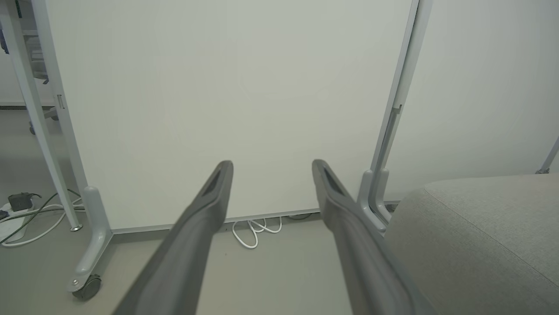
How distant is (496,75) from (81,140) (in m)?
1.449

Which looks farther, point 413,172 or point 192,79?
point 413,172

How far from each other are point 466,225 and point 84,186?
3.281 ft

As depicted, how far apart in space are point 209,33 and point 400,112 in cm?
68.8

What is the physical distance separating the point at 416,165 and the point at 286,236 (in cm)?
62.7

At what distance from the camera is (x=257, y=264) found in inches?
27.75

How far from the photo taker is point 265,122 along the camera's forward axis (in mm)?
675

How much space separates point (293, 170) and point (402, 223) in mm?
369

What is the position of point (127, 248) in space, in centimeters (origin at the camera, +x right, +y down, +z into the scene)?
(-52.6, 33.9, 72.1)

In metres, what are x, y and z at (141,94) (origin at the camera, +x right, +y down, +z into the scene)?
(-0.369, -0.149, 0.562)

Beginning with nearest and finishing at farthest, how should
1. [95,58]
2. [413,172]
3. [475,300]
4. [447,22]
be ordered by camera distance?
[475,300] → [95,58] → [447,22] → [413,172]

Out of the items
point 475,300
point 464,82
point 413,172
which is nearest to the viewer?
point 475,300

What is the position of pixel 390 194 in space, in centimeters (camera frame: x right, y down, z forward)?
(49.7, 19.6, 95.0)

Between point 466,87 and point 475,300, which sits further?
point 466,87

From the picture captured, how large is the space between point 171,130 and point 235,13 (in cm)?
36.3

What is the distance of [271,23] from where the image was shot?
0.571m

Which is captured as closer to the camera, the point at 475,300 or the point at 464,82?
the point at 475,300

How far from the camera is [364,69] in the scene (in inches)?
26.96

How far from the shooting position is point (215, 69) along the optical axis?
0.582 m

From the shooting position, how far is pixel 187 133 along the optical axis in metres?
0.630

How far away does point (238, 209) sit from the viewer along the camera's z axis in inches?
30.67

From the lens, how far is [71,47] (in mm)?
485

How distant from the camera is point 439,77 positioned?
2.486 ft
